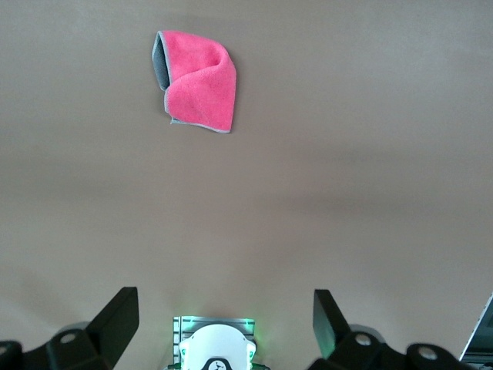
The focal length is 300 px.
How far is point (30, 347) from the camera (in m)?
0.71
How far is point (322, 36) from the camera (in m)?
0.50
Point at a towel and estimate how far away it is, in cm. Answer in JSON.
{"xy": [194, 67], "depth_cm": 49.8}
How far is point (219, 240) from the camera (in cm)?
62.7
